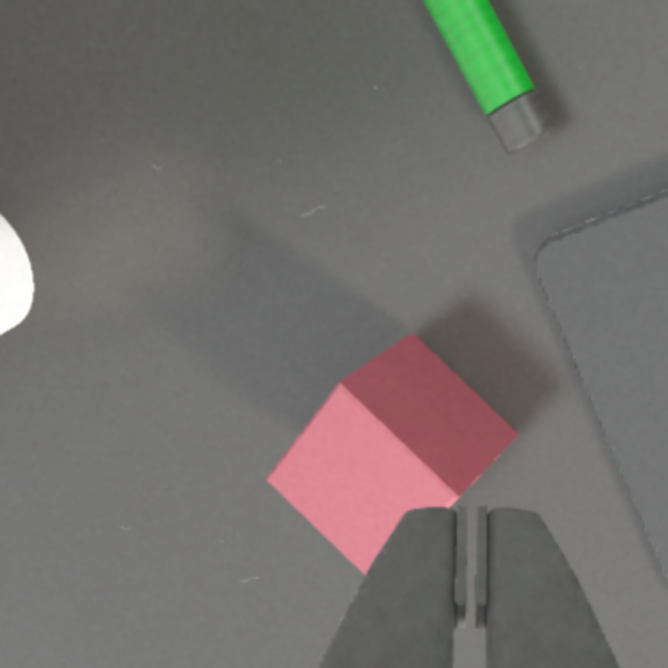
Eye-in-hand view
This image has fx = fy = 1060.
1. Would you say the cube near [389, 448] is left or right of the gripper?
Left
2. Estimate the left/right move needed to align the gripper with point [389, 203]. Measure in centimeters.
Left: 3.3 cm
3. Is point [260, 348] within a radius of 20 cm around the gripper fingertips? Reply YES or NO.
NO
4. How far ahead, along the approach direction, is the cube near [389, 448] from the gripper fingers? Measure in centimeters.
16.1 cm
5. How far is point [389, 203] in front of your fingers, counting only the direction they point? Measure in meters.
0.243 m
